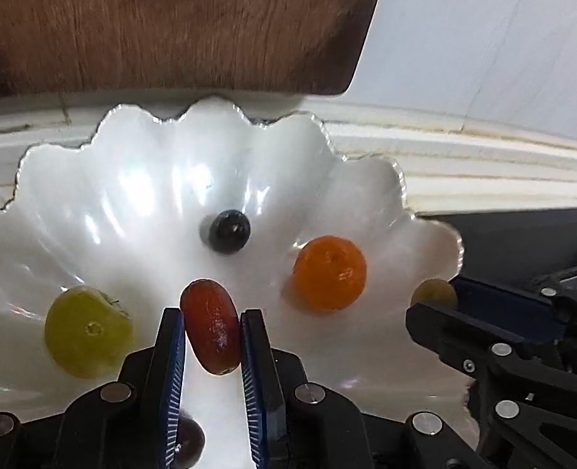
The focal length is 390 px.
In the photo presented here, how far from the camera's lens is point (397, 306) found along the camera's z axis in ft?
0.77

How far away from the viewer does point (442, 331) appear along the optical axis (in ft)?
0.44

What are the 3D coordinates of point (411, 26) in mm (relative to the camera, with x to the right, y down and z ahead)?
(94, -143, 237)

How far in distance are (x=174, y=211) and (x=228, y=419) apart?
13.8cm

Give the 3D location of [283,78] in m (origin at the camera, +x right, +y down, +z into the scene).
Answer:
(0.000, -0.091, 0.214)

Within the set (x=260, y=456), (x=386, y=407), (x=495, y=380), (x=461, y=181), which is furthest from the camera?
(x=461, y=181)

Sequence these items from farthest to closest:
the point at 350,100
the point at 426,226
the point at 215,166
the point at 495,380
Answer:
the point at 350,100, the point at 215,166, the point at 426,226, the point at 495,380

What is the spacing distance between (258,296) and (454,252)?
12.4cm

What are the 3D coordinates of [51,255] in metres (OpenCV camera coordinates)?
(-0.136, 0.014, 0.193)

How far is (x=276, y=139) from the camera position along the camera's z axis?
0.26 meters

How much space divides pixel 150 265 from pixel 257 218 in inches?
3.13

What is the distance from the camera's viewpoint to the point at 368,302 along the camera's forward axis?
244mm

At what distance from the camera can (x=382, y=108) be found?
29.9 cm

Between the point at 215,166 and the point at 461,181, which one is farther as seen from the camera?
the point at 461,181

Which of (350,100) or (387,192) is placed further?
(350,100)

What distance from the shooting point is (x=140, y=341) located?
0.20m

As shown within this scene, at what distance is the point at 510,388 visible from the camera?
9.5 cm

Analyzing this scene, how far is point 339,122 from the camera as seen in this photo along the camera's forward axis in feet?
0.99

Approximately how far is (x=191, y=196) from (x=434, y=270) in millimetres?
166

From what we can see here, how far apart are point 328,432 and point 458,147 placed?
0.33 metres

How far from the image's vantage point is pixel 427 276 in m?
0.23

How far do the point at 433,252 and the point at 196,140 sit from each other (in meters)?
0.17

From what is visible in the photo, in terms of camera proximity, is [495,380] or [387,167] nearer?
[495,380]
